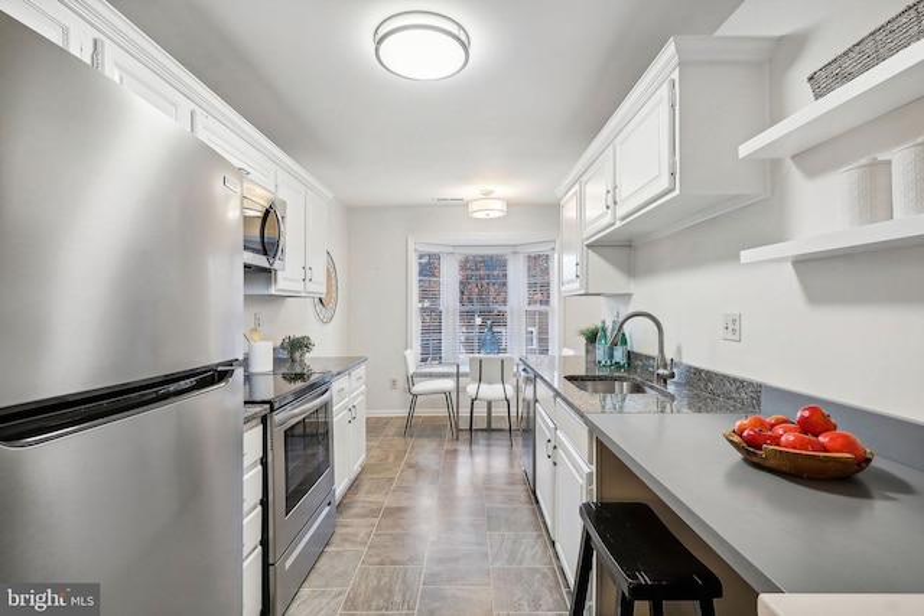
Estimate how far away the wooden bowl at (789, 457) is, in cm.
92.8
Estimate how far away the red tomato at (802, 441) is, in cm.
95.3
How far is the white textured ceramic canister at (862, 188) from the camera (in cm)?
101.0
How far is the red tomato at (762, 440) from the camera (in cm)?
101.4
